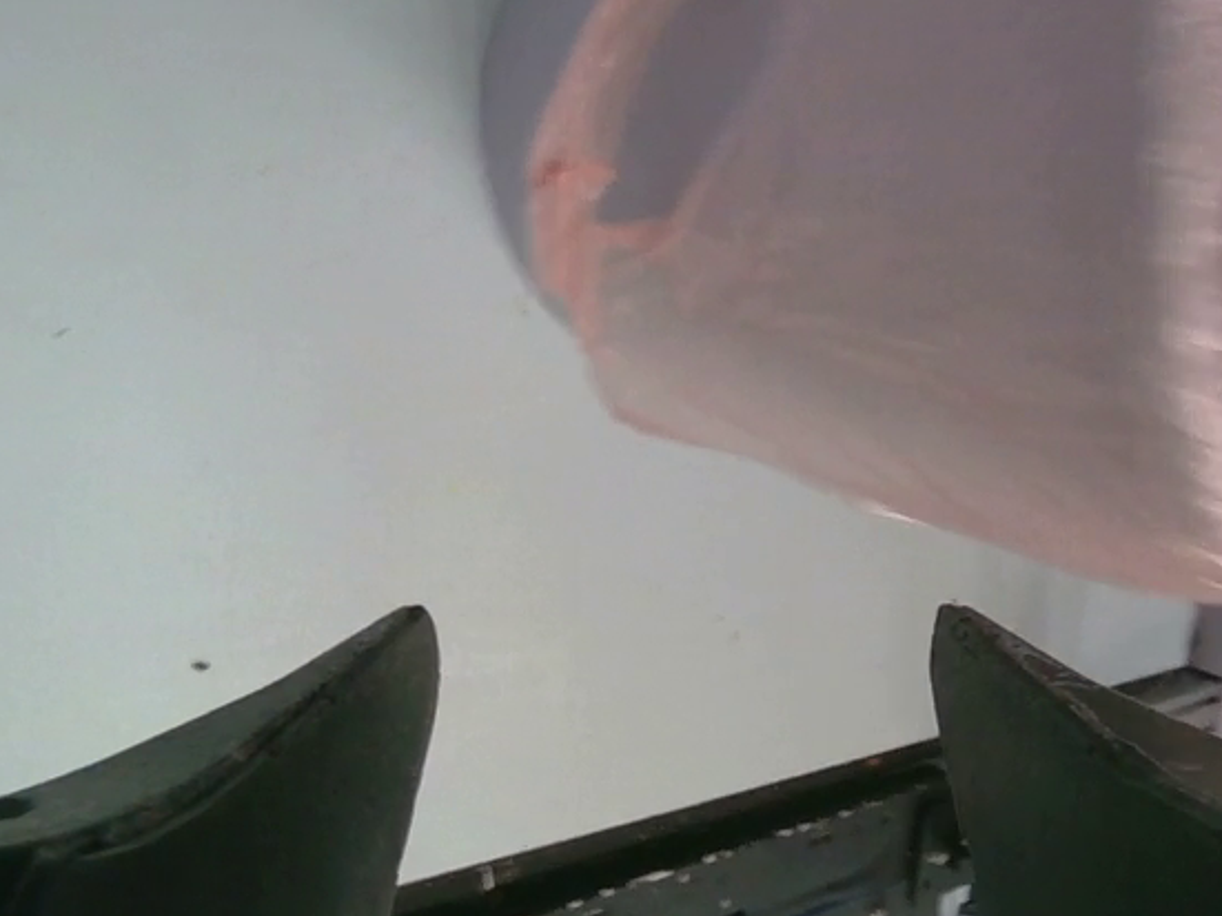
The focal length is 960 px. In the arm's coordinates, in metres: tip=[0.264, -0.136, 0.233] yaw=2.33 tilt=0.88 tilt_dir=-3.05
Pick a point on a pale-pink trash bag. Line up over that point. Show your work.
Pale-pink trash bag: pixel (1127, 265)
Where the gripper would land: (290, 445)
Offset right in the image ≈ 0.065 m
Offset up in the image ≈ 0.055 m
Image right, in the arm's axes = (cos(yaw), sin(yaw)) = (cos(2.33), sin(2.33)) = (-0.688, 0.725)
Image up, in the arm's axes = (-sin(yaw), cos(yaw)) = (-0.725, -0.688)
Move = offset right × image right + offset up × image up = 0.065 × (-0.688, 0.725) + 0.055 × (-0.725, -0.688) = (-0.085, 0.009) m
New position = tip + move = (0.264, -0.136) + (-0.085, 0.009) = (0.179, -0.127) m
Distance to move = √((-0.085)² + 0.009²) = 0.085 m
Lined up already (within 0.02 m)? 0.085 ≥ 0.02, so no
